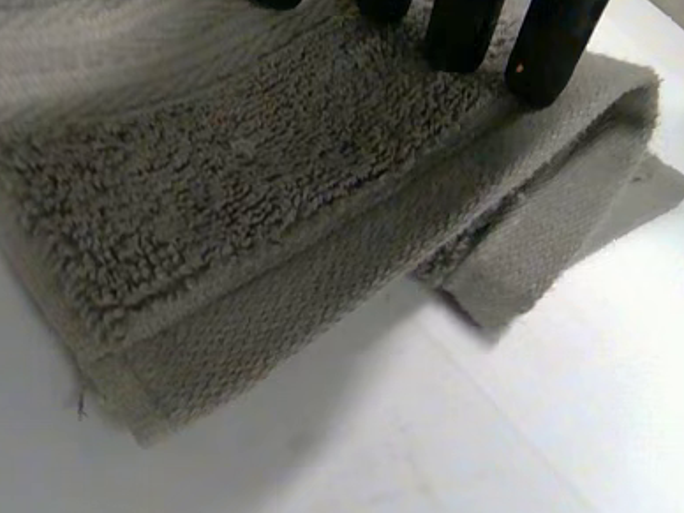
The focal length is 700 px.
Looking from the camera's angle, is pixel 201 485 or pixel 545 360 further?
pixel 545 360

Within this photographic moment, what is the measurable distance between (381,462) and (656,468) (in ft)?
0.28

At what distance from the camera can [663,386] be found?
0.688 ft

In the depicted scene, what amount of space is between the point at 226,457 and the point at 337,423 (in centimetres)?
2.6

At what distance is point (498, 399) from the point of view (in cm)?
16.7

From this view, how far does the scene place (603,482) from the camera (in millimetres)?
170

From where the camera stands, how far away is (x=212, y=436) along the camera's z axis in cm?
12.0

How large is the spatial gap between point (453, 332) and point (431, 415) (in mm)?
27

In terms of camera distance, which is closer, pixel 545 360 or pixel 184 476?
pixel 184 476

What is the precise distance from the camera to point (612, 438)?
18.2 centimetres

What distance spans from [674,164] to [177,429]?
297 millimetres

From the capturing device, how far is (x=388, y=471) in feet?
0.45

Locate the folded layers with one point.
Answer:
(244, 180)

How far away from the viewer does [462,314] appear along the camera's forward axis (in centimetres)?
17.8

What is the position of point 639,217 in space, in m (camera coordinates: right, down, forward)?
(0.111, -0.015, 0.273)

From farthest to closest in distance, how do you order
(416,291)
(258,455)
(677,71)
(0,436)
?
(677,71) → (416,291) → (258,455) → (0,436)

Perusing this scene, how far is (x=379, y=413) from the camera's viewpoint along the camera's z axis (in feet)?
0.47

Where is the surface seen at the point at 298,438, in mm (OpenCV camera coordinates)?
(-8, 33, 130)
